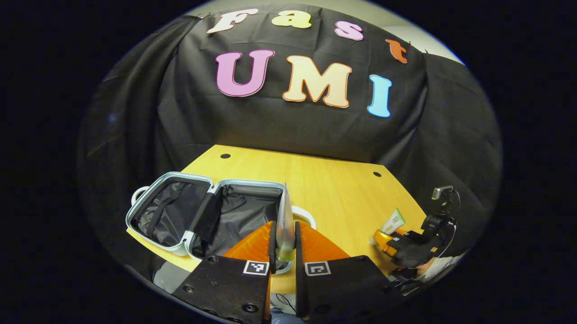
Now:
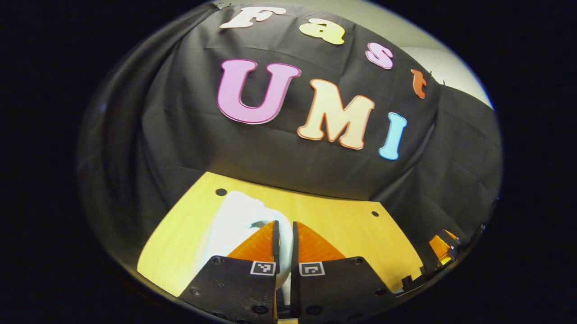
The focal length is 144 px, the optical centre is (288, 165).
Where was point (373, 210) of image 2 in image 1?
[374, 171]
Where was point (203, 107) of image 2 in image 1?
[205, 91]
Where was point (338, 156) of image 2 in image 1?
[326, 115]
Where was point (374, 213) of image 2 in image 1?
[376, 173]
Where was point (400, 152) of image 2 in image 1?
[391, 110]
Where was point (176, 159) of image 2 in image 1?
[189, 137]
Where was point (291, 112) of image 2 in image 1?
[276, 83]
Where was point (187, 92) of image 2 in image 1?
[193, 82]
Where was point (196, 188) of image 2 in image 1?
[204, 155]
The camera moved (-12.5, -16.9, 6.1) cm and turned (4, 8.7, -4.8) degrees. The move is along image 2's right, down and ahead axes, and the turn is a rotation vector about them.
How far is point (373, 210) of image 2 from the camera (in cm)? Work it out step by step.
In image 1: (374, 171)
Lens distortion: too large to triangulate
Estimated depth ≈ 69.7 cm
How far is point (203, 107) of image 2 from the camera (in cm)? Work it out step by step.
In image 1: (205, 91)
Lens distortion: too large to triangulate
Estimated depth ≈ 47.6 cm
